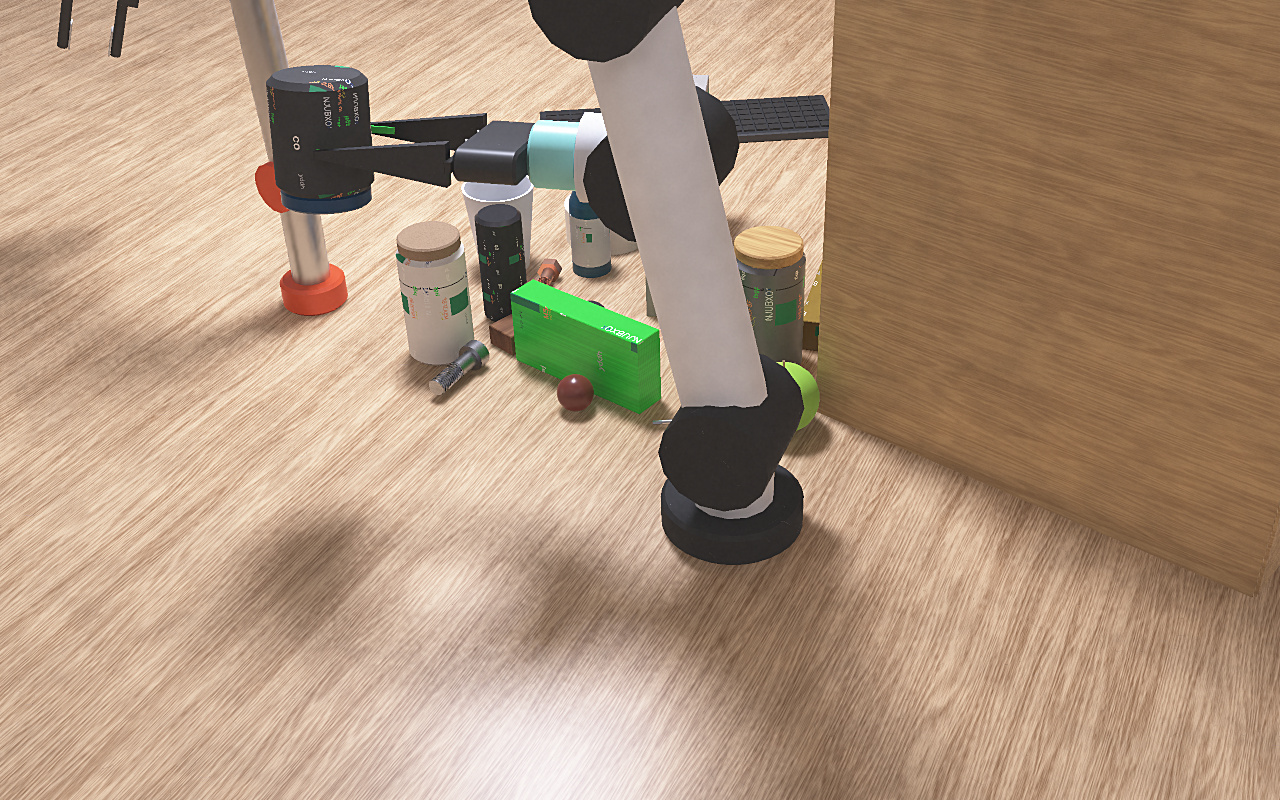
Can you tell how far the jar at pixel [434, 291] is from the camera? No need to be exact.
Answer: I'd estimate 1.5 m.
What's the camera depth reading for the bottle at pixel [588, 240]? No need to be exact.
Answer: Maybe 1.7 m.
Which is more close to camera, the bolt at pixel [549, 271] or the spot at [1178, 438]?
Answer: The nearer one is the spot at [1178, 438].
